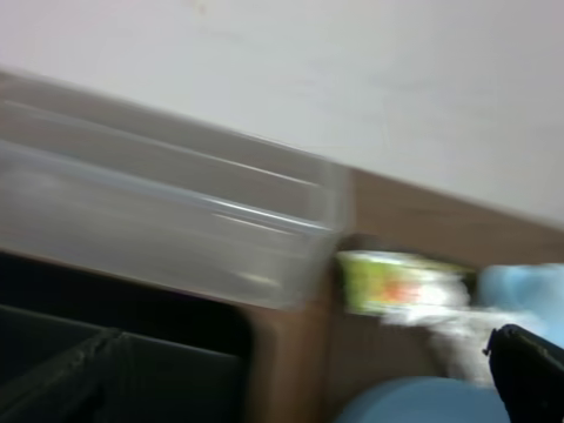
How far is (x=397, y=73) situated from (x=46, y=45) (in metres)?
0.52

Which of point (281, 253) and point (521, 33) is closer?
point (281, 253)

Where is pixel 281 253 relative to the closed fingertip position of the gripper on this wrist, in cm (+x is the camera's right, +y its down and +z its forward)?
(-0.6, -0.3, 19.3)

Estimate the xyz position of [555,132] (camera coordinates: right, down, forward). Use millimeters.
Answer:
(424, -123, 558)

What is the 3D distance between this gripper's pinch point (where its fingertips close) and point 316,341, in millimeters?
227

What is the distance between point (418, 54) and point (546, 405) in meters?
0.55

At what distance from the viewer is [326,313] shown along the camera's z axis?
338 millimetres

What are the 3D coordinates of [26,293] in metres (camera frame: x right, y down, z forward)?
(-0.169, 0.054, 0.264)

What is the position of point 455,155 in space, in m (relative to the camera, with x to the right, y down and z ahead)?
(0.281, -0.090, 0.598)

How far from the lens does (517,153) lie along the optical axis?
58.2 centimetres

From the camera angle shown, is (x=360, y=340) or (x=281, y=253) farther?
(x=360, y=340)

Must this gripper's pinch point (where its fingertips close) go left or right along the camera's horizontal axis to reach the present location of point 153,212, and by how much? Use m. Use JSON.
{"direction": "left", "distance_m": 0.095}

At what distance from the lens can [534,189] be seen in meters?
0.61

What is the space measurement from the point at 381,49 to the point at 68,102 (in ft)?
1.31

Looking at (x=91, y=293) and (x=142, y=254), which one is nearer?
(x=91, y=293)

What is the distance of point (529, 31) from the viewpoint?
1.631ft

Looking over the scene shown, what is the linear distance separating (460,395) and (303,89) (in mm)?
455

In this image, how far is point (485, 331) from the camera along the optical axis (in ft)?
1.02

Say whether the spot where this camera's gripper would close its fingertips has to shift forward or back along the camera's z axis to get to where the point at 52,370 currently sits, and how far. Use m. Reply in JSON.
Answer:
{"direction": "back", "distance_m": 0.022}

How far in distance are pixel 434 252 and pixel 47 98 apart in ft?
1.51

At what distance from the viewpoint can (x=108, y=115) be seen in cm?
40.6

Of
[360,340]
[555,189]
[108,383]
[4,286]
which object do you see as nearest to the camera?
[108,383]

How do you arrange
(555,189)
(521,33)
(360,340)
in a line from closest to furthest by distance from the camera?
(360,340) → (521,33) → (555,189)

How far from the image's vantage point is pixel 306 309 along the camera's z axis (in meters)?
0.34

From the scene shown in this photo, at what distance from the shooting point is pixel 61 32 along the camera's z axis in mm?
575

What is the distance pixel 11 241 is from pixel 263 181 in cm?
22.5

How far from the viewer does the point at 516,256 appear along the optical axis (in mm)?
520
